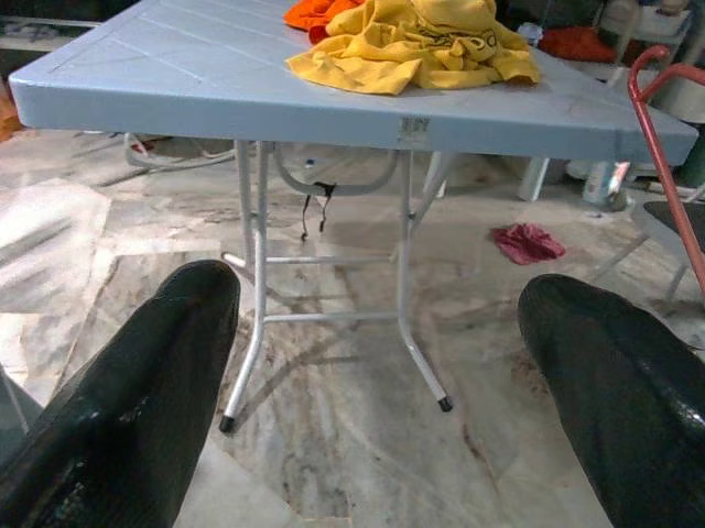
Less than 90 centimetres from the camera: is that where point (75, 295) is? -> No
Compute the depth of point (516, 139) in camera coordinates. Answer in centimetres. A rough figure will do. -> 50 centimetres
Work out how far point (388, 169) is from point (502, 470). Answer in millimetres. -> 702 millimetres
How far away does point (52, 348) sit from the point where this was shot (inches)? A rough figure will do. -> 42 inches
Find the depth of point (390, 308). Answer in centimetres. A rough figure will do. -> 130 centimetres
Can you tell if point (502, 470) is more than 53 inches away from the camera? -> No
